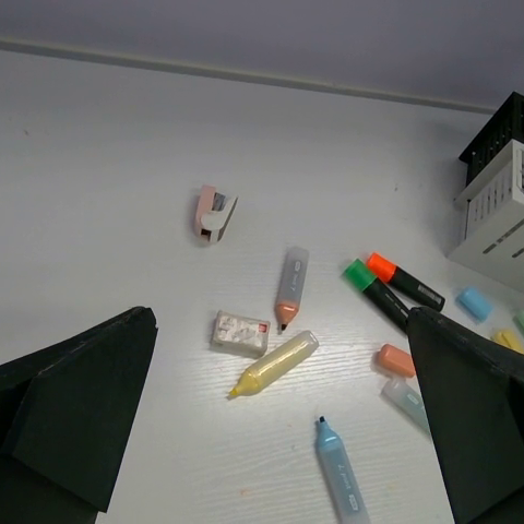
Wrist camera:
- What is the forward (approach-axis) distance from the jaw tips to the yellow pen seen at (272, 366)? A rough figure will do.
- 10 centimeters
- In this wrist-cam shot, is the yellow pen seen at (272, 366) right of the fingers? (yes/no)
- No
